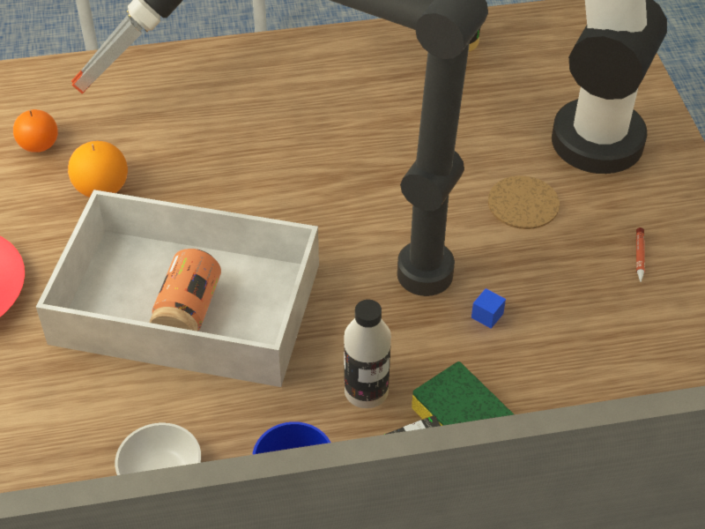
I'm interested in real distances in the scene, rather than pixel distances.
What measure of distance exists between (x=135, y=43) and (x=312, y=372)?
61.73 inches

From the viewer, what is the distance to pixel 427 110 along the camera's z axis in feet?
4.409

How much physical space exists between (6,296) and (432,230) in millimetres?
546

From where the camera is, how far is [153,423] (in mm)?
1398

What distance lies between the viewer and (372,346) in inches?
53.66

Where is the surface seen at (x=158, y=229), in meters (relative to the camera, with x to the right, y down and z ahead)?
(-0.257, -0.046, 1.602)

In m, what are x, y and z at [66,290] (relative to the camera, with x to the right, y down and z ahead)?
(-0.360, 0.033, 1.525)

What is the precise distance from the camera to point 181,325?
4.816 feet

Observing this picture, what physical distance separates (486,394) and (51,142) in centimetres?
72.8

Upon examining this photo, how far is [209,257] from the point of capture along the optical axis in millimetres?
1524

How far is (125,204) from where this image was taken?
5.174 feet

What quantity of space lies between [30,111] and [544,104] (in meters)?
0.743

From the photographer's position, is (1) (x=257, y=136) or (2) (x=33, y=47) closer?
(1) (x=257, y=136)

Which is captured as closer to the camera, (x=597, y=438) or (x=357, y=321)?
(x=597, y=438)

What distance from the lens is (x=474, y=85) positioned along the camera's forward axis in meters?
1.830

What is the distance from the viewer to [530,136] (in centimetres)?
175.8

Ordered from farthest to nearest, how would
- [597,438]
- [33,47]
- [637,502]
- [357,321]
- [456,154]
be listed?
[33,47] → [456,154] → [357,321] → [637,502] → [597,438]
